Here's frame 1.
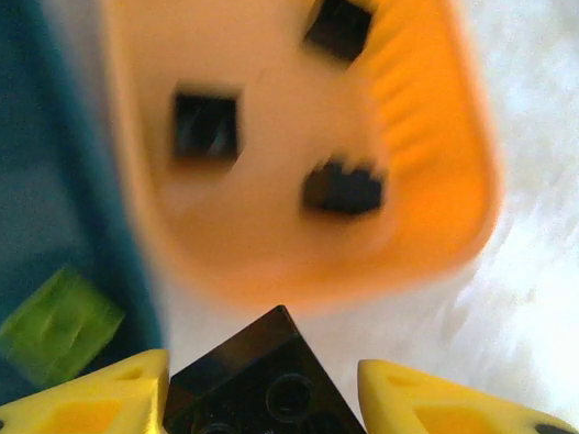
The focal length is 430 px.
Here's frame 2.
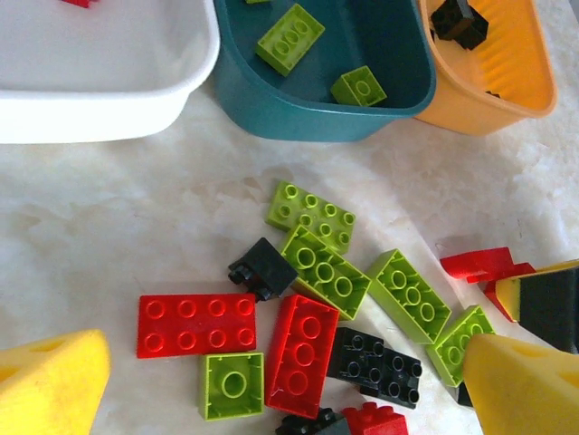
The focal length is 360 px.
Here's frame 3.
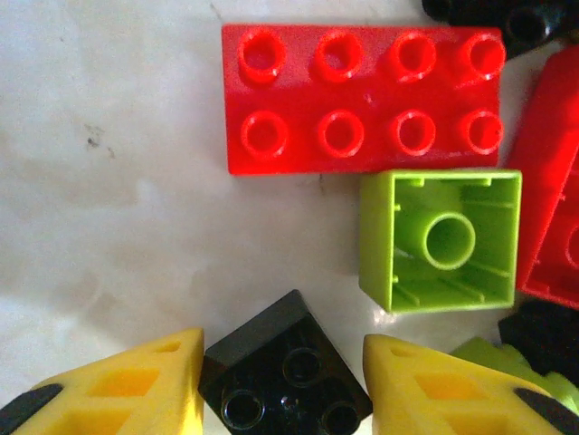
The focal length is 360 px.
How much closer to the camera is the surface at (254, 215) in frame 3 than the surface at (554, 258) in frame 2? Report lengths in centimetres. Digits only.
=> 27.1
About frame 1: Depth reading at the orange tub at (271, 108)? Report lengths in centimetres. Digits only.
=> 23.5
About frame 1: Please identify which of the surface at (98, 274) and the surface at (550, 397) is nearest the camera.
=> surface at (98, 274)
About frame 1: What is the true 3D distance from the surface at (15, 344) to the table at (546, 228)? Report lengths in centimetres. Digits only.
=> 31.3
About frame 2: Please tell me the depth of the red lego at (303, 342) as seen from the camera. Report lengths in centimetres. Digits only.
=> 21.1
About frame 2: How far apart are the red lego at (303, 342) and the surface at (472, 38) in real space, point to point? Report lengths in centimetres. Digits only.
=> 37.9
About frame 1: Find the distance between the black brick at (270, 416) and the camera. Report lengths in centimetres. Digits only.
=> 8.3
